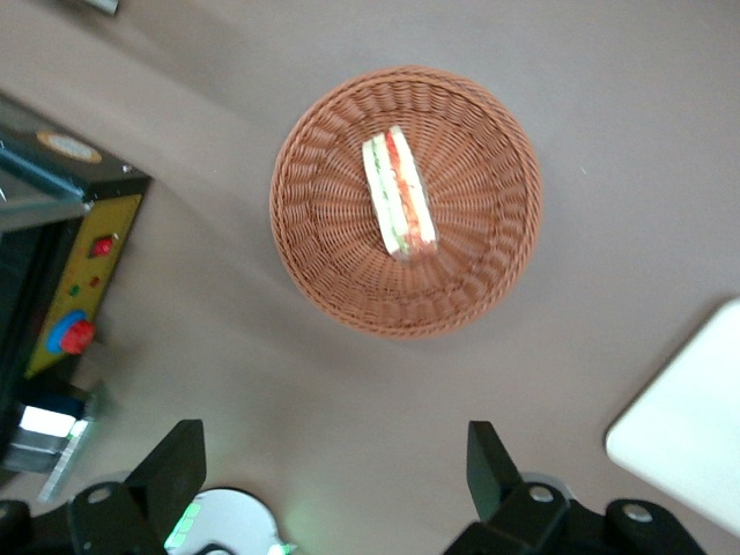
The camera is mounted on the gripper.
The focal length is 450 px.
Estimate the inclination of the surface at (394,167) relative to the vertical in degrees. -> 46
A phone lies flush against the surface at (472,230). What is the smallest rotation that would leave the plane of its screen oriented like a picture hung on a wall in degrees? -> 88
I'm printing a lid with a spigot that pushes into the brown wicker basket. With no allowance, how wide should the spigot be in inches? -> 11
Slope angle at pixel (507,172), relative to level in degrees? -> 60
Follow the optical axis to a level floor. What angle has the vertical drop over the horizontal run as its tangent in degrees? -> 74
